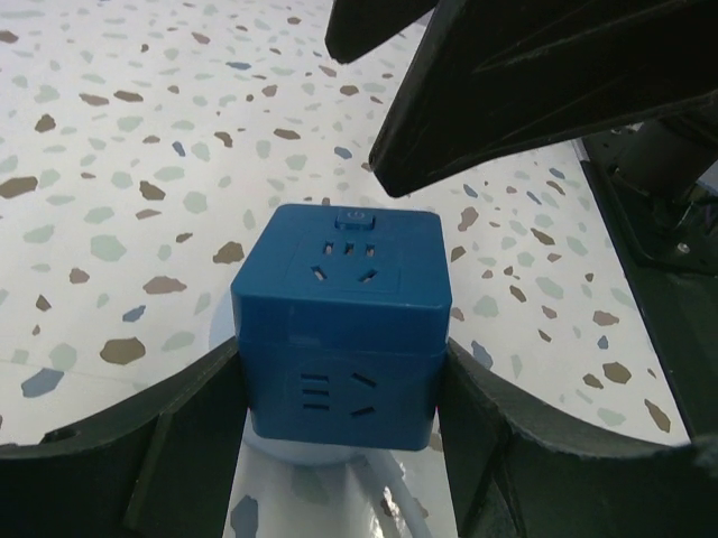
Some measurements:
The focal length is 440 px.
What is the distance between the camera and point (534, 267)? Approx. 0.307 m.
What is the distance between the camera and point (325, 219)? Approx. 0.147 m.
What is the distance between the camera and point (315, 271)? Approx. 0.124 m.
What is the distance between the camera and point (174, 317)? Approx. 0.221 m.
